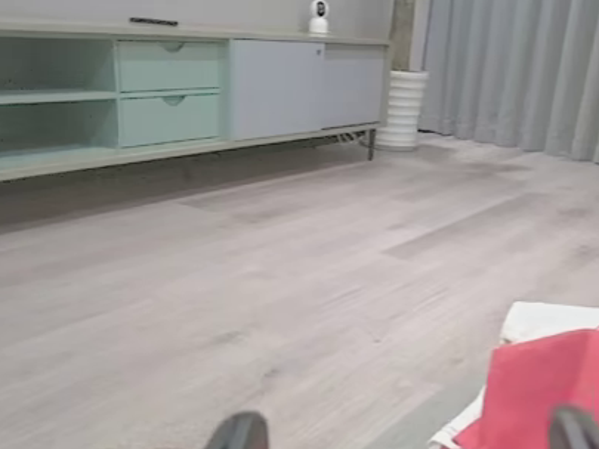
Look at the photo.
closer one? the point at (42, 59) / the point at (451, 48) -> The point at (42, 59)
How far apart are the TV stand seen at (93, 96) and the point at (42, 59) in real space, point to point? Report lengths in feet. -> 0.7 feet
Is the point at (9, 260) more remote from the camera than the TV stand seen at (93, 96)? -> No
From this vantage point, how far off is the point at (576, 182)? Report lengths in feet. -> 10.3 feet
